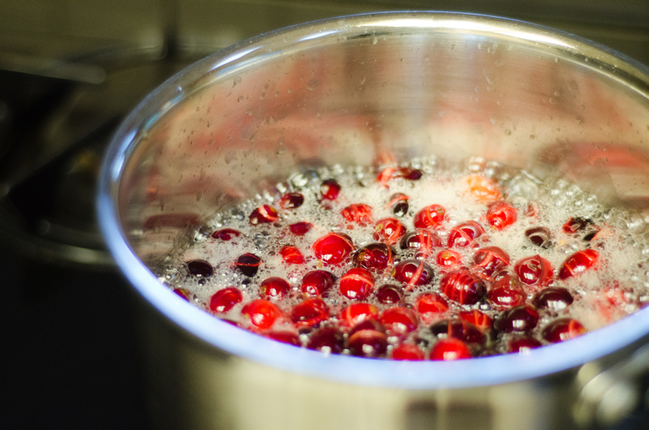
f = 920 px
Before I do anything, I need to know how wide the cranberry at column 462, row 286 is. [centimeters]
1.6 centimetres.
Tell me the distance from the viewpoint to the cranberry at column 462, row 286. [centimeters]
33.0 centimetres.
